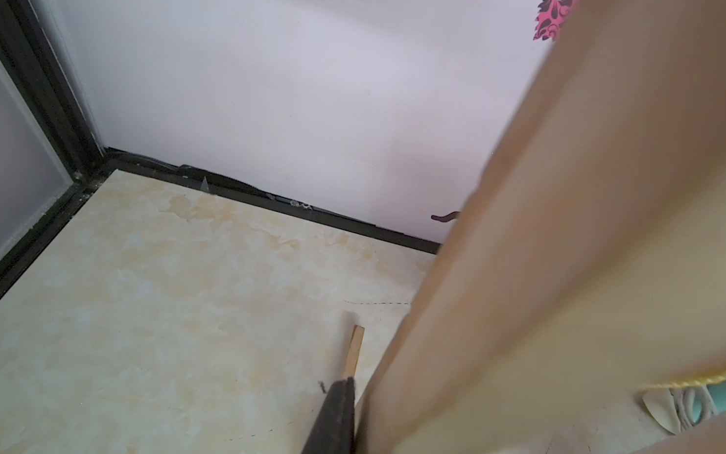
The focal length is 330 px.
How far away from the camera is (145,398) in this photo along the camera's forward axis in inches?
11.47

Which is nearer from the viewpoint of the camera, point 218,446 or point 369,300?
point 218,446

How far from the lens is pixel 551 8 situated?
26.5 cm

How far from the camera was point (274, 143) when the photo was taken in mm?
402

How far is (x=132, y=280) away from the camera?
341mm

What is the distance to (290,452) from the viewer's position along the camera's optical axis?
29.3 centimetres

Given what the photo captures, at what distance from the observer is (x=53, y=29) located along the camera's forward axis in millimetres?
332

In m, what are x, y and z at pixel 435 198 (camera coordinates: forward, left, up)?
(0.430, -0.097, 0.037)

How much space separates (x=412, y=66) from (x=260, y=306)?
0.278 m

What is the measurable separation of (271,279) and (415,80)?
253mm

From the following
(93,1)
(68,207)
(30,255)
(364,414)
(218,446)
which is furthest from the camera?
(68,207)

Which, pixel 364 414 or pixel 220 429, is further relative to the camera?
pixel 220 429

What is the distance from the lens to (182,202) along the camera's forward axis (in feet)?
1.325

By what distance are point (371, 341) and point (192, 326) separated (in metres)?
0.180

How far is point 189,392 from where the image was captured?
0.300 metres

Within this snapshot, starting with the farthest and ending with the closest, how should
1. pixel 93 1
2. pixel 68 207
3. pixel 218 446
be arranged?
pixel 68 207, pixel 93 1, pixel 218 446

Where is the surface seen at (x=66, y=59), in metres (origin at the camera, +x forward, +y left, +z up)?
(0.355, 0.314, 0.167)

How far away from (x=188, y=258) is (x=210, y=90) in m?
0.174

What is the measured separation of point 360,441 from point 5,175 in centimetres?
46.5

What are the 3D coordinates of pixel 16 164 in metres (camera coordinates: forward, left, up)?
(0.356, 0.362, 0.062)

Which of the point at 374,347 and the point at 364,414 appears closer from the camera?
the point at 364,414

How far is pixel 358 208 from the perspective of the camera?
0.460 metres

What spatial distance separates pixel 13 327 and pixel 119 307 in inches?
2.94
